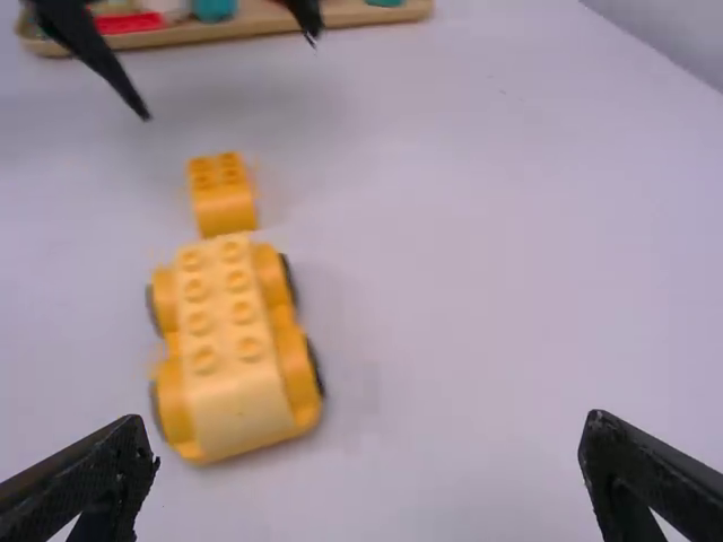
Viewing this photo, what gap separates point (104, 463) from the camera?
79mm

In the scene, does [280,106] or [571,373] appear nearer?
[571,373]

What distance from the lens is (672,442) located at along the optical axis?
179 millimetres

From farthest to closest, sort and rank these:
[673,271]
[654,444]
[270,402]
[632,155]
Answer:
[632,155], [673,271], [270,402], [654,444]

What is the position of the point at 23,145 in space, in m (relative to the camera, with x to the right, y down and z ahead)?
(-0.229, -0.089, 0.296)

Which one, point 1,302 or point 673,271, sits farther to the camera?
point 673,271

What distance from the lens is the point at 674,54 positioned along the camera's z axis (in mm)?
410

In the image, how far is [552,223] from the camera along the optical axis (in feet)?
0.848

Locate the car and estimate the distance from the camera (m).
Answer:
(232,349), 0.158 m

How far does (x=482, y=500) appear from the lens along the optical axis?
0.165m

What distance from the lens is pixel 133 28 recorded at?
15.01 inches

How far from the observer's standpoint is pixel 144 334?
20.7 cm

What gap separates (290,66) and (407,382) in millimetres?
295

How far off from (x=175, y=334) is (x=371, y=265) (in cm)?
10.2

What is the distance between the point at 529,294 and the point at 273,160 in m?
0.178

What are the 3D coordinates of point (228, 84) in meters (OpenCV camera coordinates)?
(-0.106, -0.153, 0.349)

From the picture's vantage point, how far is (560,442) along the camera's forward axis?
0.179 meters

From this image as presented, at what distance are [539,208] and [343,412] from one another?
171mm
